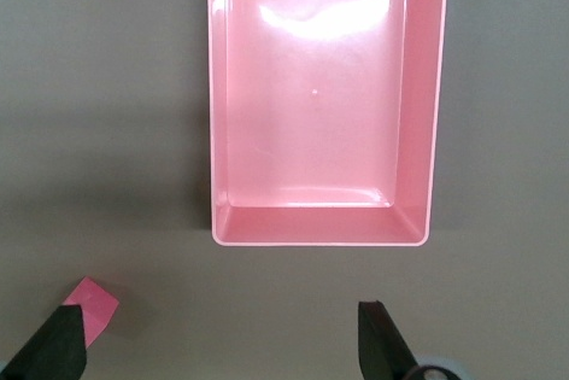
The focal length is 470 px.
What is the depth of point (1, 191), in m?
0.623
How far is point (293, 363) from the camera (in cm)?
66.8
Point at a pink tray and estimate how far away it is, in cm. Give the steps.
Location: (326, 31)
Edges: (211, 93), (438, 93)
Size in the image = 438 − 211 = 227 px
Real size ≈ 24.8 cm
Distance from the camera = focal length × real size / size in the image = 470 × 24.8 / 227 = 51.3 cm
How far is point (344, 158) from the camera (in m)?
0.603
